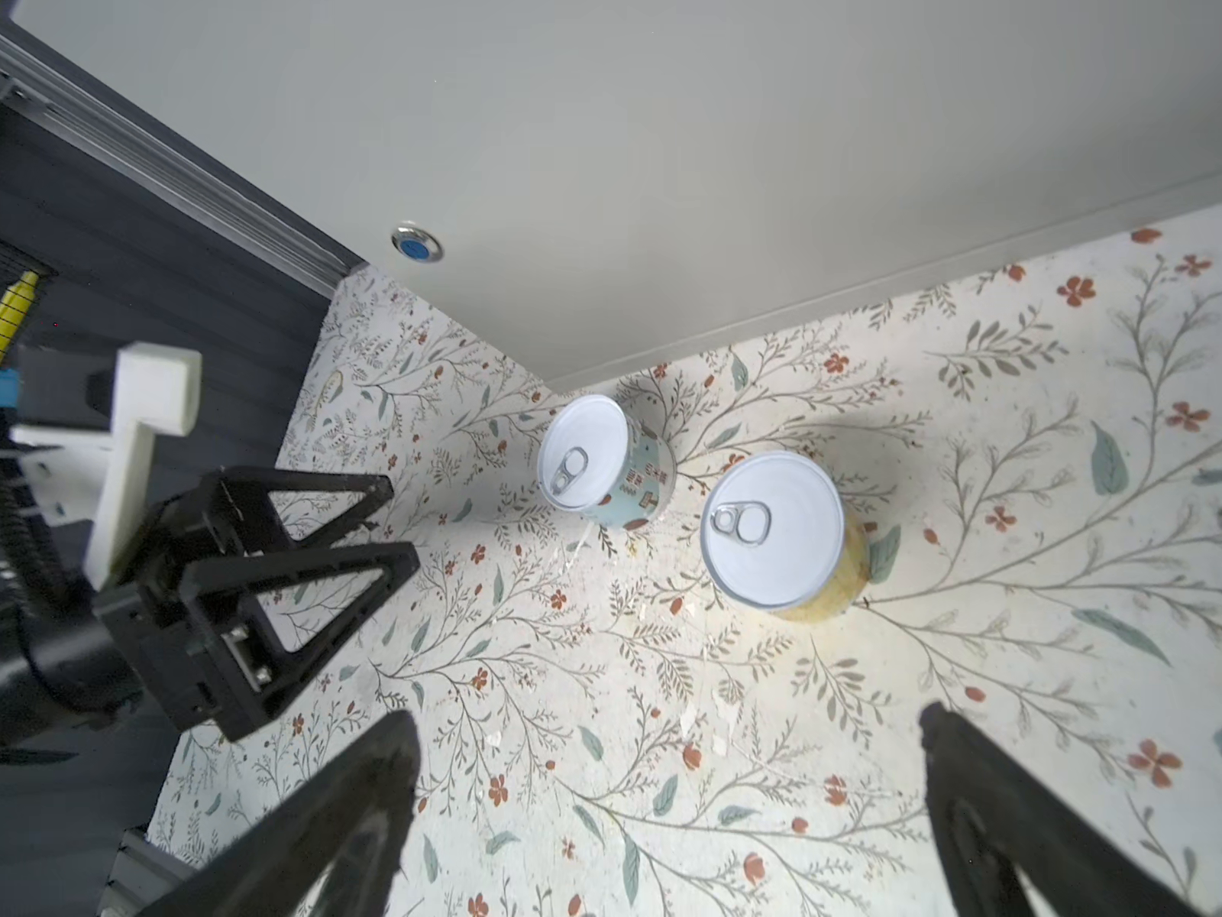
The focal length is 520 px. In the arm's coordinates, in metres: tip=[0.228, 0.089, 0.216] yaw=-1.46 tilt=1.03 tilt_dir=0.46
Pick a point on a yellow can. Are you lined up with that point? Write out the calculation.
Yellow can: at (774, 529)
Where the gripper would land, going straight down: (876, 725)
Offset right in the image ~ -0.023 m
Offset up in the image ~ 0.081 m
Image right, in the arm's axes = (cos(yaw), sin(yaw)) = (cos(-1.46), sin(-1.46)) = (0.111, -0.994)
Image up, in the arm's axes = (-sin(yaw), cos(yaw)) = (0.994, 0.111)
Move = offset right * image right + offset up * image up = -0.023 * (0.111, -0.994) + 0.081 * (0.994, 0.111) = (0.078, 0.032) m
New position = tip + move = (0.228, 0.089) + (0.078, 0.032) = (0.306, 0.121) m
Distance to move = sqrt(0.078**2 + 0.032**2) = 0.084 m
Lined up (within 0.02 m)? 0.084 >= 0.02, so no
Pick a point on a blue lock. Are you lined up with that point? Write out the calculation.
Blue lock: at (415, 246)
Where the gripper would land, going straight down: (876, 725)
Offset right in the image ~ -0.186 m
Offset up in the image ~ 0.238 m
Image right, in the arm's axes = (cos(yaw), sin(yaw)) = (cos(-1.46), sin(-1.46)) = (0.111, -0.994)
Image up, in the arm's axes = (-sin(yaw), cos(yaw)) = (0.994, 0.111)
Move = offset right * image right + offset up * image up = -0.186 * (0.111, -0.994) + 0.238 * (0.994, 0.111) = (0.216, 0.211) m
New position = tip + move = (0.228, 0.089) + (0.216, 0.211) = (0.444, 0.300) m
Distance to move = sqrt(0.216**2 + 0.211**2) = 0.302 m
Lined up (within 0.02 m)? 0.302 >= 0.02, so no
